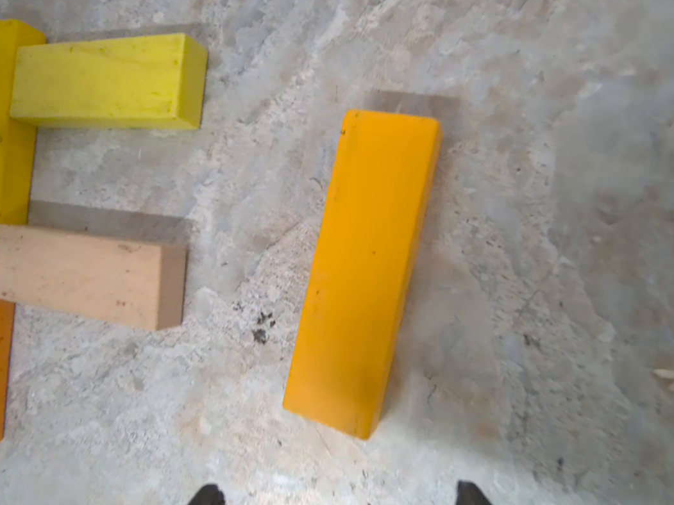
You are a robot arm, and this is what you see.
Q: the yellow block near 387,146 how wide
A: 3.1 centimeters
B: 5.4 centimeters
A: A
